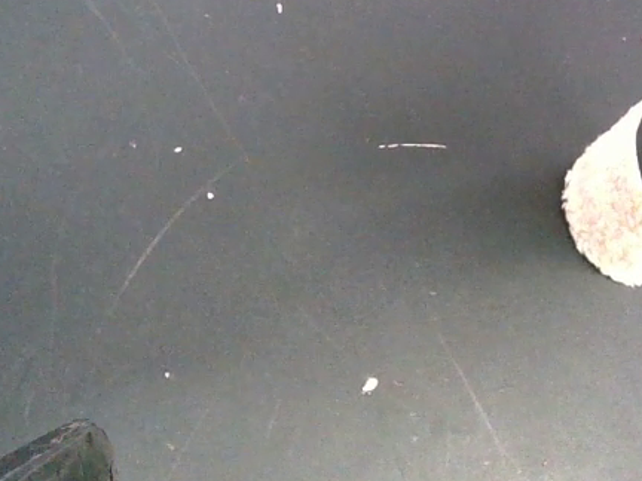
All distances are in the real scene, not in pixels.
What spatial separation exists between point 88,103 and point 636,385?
32.2 centimetres

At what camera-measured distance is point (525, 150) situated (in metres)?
0.342

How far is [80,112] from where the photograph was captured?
0.268 m

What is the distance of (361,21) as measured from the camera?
0.332 metres

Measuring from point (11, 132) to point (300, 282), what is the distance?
0.448ft

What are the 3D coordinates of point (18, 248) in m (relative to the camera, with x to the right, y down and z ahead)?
(-0.119, 0.003, 0.243)

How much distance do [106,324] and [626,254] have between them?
0.259 m

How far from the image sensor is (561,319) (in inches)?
12.35

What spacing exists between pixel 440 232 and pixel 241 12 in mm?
154

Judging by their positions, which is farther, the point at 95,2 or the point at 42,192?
the point at 95,2

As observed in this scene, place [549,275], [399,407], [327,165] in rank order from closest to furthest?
1. [399,407]
2. [327,165]
3. [549,275]

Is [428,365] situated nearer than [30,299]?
No

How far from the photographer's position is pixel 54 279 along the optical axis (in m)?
0.244

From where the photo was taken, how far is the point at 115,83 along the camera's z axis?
276 millimetres

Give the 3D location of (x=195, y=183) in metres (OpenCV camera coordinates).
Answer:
(-0.056, -0.026, 0.274)

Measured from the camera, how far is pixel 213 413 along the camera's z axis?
24.6 centimetres

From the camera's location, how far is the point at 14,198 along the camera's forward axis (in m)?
0.249

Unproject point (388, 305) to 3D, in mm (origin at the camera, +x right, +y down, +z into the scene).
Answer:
(33, 32, 285)

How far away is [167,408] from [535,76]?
29.1 centimetres

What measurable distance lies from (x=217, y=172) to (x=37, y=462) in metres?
0.208

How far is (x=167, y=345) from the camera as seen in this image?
249 mm

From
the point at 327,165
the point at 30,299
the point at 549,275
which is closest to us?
the point at 30,299

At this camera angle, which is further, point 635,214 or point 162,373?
point 635,214
